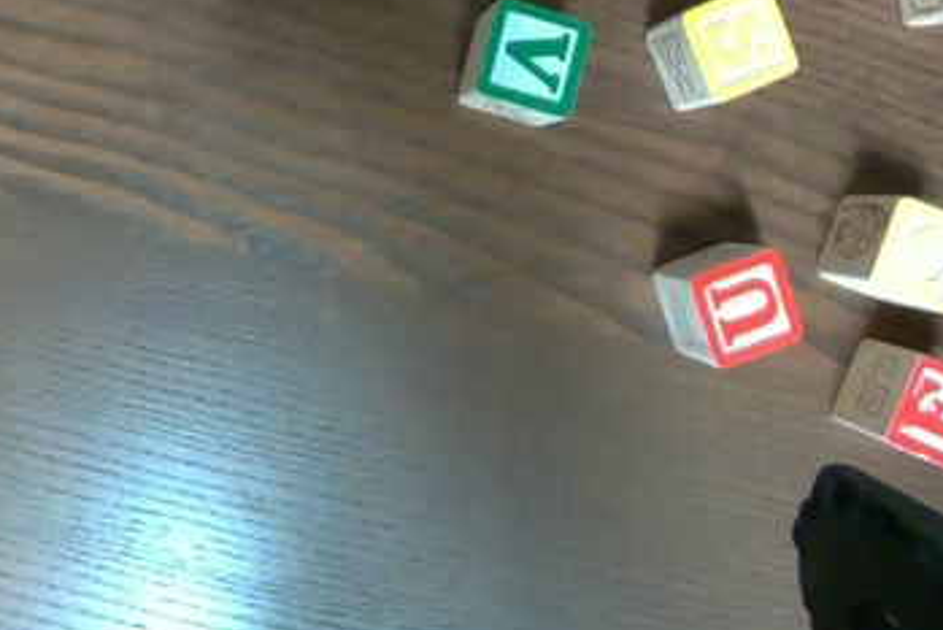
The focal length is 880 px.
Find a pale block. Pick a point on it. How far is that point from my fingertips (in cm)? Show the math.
Where the fingertips would meet: at (360, 518), depth ≈ 9.5 cm
Pale block: at (528, 58), depth ≈ 26.3 cm
Ahead = object depth - fingertip depth = 26.3 - 9.5 = 16.8 cm
Right of the fingertips ≈ 4.9 cm
Down from the fingertips ≈ -7.9 cm
Total distance = sqrt(ahead^2 + right^2 + down^2) = sqrt(16.8^2 + 4.9^2 + (-7.9)^2) = 19.2 cm
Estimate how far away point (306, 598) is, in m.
0.291
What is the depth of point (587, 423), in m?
0.297
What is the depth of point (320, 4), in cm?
28.9
